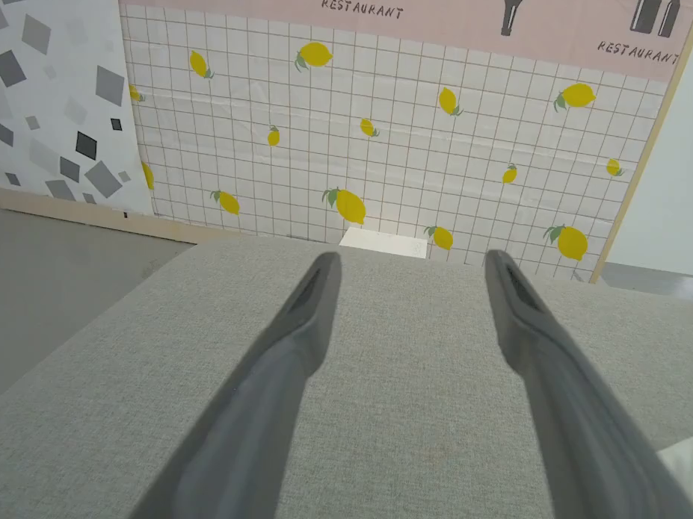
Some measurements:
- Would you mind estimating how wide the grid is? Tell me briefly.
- 0.466 m, roughly.
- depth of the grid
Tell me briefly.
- About 0.918 m.
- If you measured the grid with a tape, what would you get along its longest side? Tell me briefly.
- Approximately 1.258 m.
